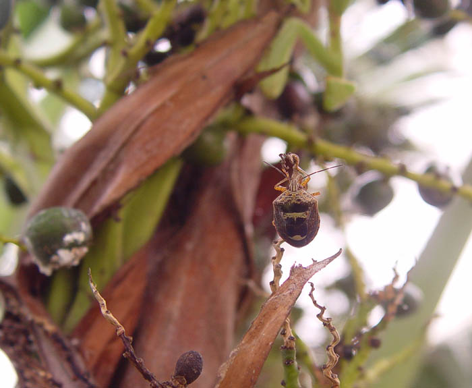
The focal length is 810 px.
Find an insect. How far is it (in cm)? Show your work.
Location: (295, 204)
Edges: (292, 153), (299, 246)
Size in pixels = sqrt((299 - 292)^2 + (246 - 153)^2) = 93 px
Physical size ≈ 1.4 cm
Depth = focal length * physical size / size in pixels = 810 * 1.4 / 93 = 12.2 cm
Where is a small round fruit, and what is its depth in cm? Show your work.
Location: (57, 238)
Edges: (32, 256), (86, 217)
Size in pixels = sqrt((86 - 32)^2 + (256 - 217)^2) = 67 px
Physical size ≈ 1.4 cm
Depth = focal length * physical size / size in pixels = 810 * 1.4 / 67 = 16.9 cm
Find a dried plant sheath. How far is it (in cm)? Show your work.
Location: (156, 119)
Edges: (31, 212), (278, 15)
Size in pixels = sqrt((278 - 31)^2 + (212 - 15)^2) = 316 px
Physical size ≈ 7.1 cm
Depth = focal length * physical size / size in pixels = 810 * 7.1 / 316 = 18.2 cm
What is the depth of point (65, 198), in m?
0.18
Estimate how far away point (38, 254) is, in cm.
17.0
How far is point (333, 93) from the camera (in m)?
0.20
